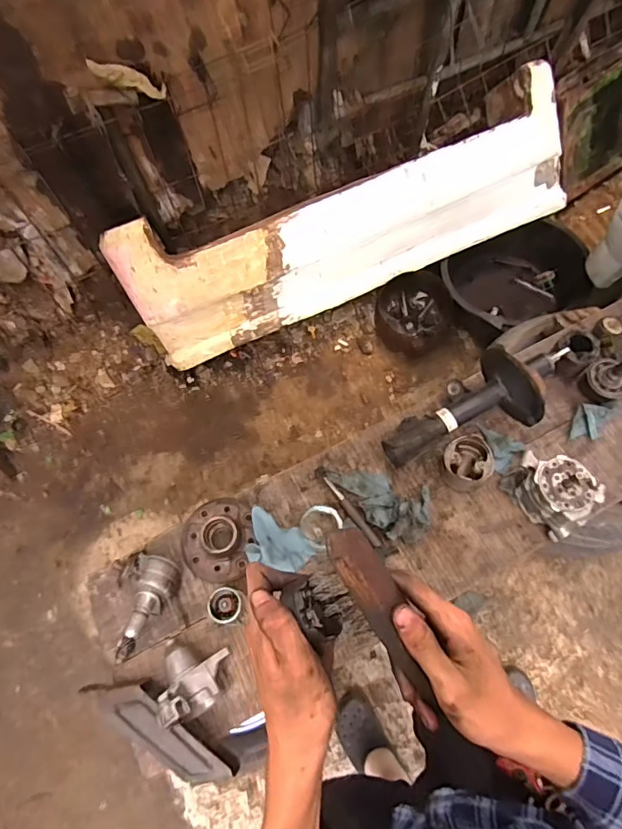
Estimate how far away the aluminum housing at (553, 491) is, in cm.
85.7
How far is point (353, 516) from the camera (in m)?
0.883
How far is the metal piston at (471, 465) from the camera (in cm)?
91.2
